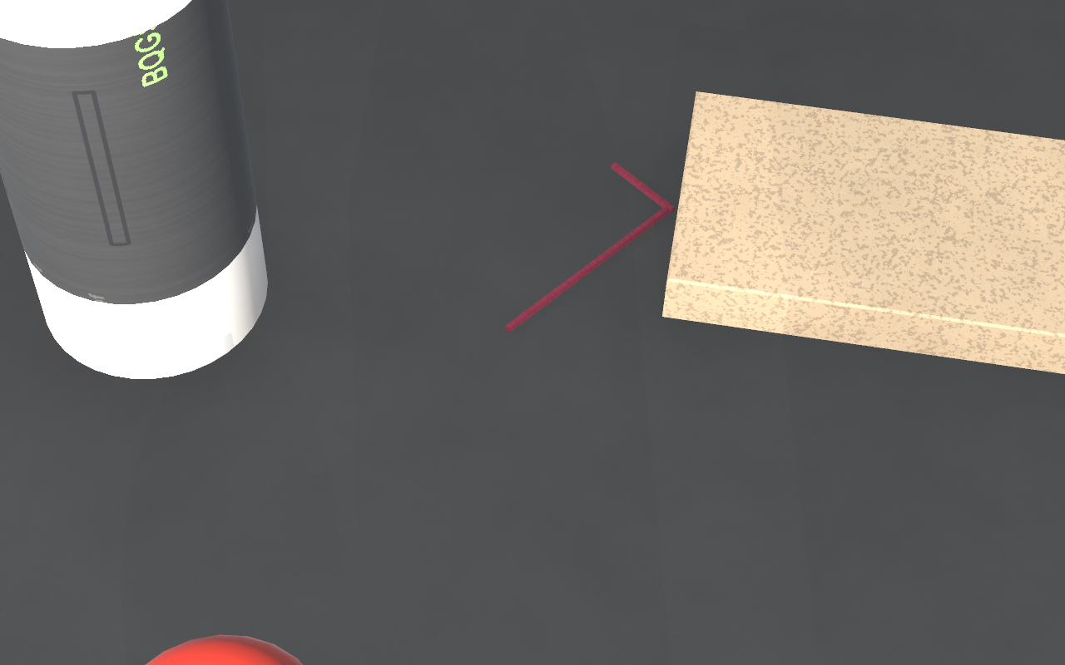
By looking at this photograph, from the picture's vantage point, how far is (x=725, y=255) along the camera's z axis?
62.0cm

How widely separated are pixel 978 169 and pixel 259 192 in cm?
25.4

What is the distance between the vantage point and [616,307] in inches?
24.89

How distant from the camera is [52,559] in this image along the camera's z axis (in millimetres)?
568

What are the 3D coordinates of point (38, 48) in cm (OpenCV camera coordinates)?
(-13.1, -7.5, 49.1)

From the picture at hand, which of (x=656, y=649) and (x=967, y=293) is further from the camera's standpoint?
(x=967, y=293)

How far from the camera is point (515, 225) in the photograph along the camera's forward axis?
2.144 ft

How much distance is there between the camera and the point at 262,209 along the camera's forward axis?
2.151ft

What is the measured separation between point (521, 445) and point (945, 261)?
15.6cm

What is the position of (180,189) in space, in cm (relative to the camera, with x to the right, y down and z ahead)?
(-10.4, -4.2, 54.6)

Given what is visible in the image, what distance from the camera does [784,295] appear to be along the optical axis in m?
0.611

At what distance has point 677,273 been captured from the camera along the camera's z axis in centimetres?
61.5

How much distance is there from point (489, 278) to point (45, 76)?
18.9 cm

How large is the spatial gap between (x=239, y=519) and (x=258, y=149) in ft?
0.516

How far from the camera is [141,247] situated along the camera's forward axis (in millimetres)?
558

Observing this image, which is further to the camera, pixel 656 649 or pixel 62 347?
pixel 62 347

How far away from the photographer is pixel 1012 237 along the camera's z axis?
0.628 m

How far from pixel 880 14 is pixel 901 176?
0.106m

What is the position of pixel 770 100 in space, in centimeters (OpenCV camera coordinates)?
(8.9, -8.7, 69.4)
